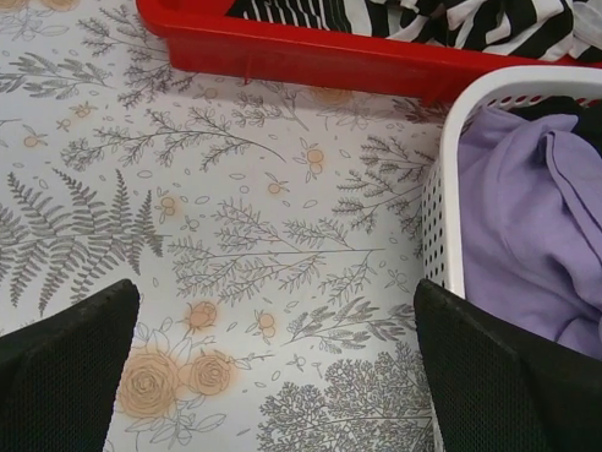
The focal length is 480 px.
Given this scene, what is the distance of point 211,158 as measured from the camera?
0.35 metres

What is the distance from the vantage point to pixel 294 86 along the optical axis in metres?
0.38

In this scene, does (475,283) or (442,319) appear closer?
(442,319)

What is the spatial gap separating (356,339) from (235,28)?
0.22 meters

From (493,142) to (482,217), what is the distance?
0.07m

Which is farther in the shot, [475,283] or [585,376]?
[475,283]

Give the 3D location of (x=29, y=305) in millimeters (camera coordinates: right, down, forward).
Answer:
(-178, 52, 305)

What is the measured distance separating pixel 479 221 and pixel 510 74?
0.348 feet

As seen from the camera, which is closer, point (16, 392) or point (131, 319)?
point (16, 392)

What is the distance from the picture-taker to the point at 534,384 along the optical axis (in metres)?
0.08

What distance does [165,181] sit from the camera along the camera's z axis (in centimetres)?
34.4

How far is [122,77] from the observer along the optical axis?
35.7 cm

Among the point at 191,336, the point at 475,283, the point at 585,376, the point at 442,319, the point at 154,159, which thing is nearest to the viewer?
the point at 585,376

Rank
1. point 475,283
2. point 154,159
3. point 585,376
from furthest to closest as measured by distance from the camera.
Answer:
point 154,159 → point 475,283 → point 585,376

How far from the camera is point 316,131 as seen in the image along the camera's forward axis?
37.8 centimetres

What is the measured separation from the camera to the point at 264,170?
0.36 meters

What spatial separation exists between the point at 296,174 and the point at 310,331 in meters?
0.12

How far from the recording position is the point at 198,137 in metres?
0.36

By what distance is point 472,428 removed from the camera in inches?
4.12

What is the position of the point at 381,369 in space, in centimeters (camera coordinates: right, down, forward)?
(5.7, 10.2, 34.3)

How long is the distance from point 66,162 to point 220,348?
6.71 inches

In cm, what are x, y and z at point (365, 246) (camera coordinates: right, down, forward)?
(4.8, 1.6, 36.3)

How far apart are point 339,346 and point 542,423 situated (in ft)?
0.88
